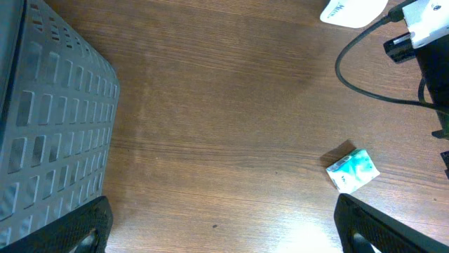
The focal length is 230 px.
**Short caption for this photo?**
Small packet and basket on wooden surface

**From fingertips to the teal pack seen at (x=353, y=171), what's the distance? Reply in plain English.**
The teal pack seen at (x=353, y=171) is located 38.1 cm from the end effector's fingertips.

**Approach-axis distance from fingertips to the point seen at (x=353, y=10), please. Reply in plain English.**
Measured along the approach axis, the fingertips are short of the point seen at (x=353, y=10) by 35.5 cm.

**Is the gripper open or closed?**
The gripper is open, with its fingers wide apart.

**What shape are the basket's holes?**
Roughly rectangular slots

